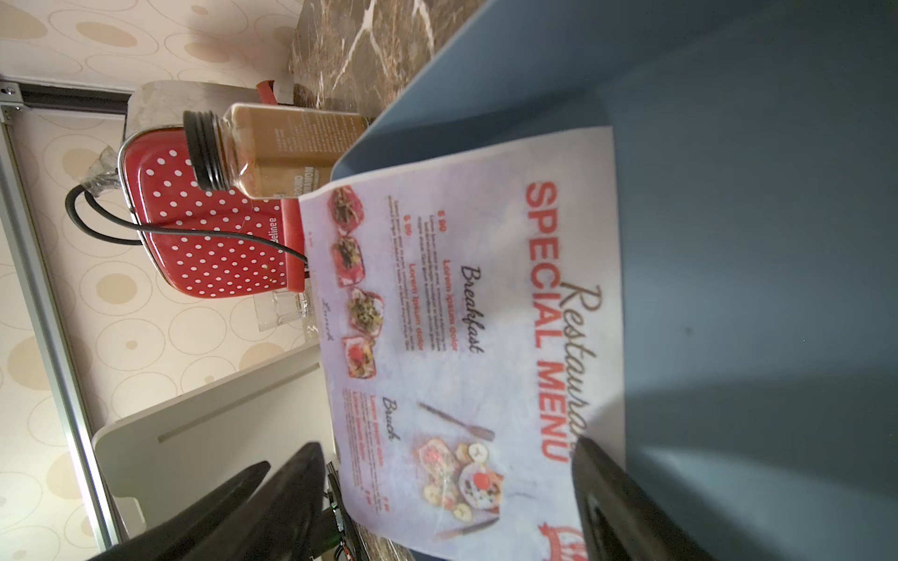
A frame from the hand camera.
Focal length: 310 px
I can touch the menu at (463, 252) with my fingertips by moving 0.2 inches to the right, 2.0 inches up and 1.2 inches forward.
The left/right displacement of the ground cinnamon jar at (269, 150) relative to the tool tip is 4.2 inches to the left.
Aligning the fingers with the ground cinnamon jar at (269, 150), as seen in the wrist camera, takes a vertical move of 2.7 inches up.
The forward offset of the ground cinnamon jar at (269, 150) from the gripper's fingertips along the tool axis is 5.2 inches.
